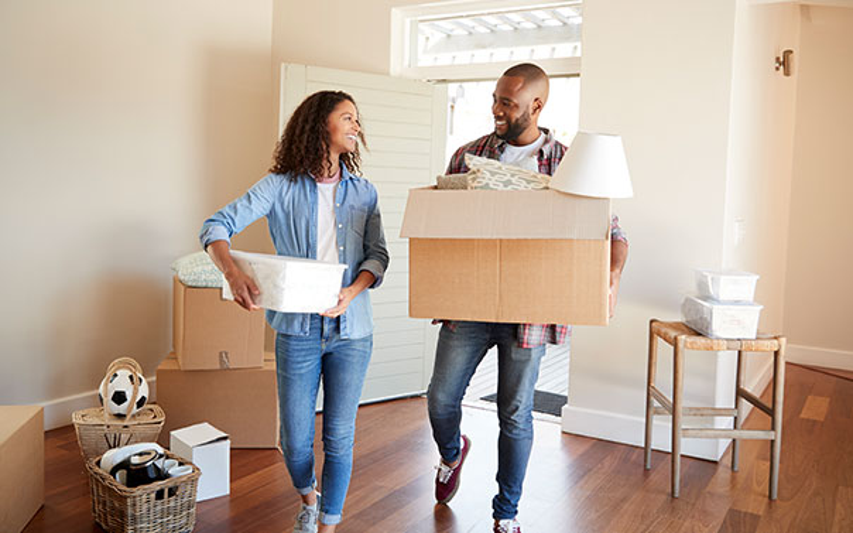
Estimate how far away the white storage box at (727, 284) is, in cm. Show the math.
Opposite edges: (695, 285), (756, 287)
Physical size ~ 23.1 cm
Size in pixels = sqrt((756 - 695)**2 + (287 - 285)**2) = 61 px
Focal length ~ 750 px
Depth = focal length * physical size / size in pixels = 750 * 23.1 / 61 = 284.0 cm
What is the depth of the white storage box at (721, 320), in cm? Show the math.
Opposite edges: (681, 314), (759, 323)
Physical size ~ 29.3 cm
Size in pixels = sqrt((759 - 681)**2 + (323 - 314)**2) = 79 px
Depth = focal length * physical size / size in pixels = 750 * 29.3 / 79 = 278.2 cm
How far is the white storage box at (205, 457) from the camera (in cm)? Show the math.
Opposite edges: (199, 423), (199, 502)
Physical size ~ 28.2 cm
Size in pixels = 502 - 423 = 79 px
Depth = focal length * physical size / size in pixels = 750 * 28.2 / 79 = 267.7 cm
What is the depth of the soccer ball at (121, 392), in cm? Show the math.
Opposite edges: (98, 392), (149, 392)
Physical size ~ 19.0 cm
Size in pixels = 149 - 98 = 51 px
Depth = focal length * physical size / size in pixels = 750 * 19.0 / 51 = 279.4 cm
